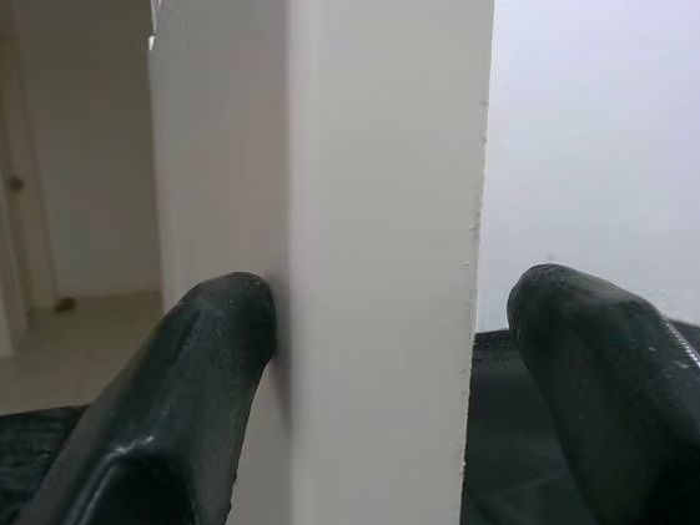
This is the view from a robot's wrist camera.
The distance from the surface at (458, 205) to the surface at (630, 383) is 3.9 centimeters.
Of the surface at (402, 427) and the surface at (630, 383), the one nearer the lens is the surface at (630, 383).
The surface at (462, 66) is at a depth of 8.3 centimeters.
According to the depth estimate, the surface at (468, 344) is 9.1 centimeters from the camera.
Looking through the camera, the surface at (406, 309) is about 8.8 centimeters away.
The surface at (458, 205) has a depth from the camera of 8.7 centimeters.
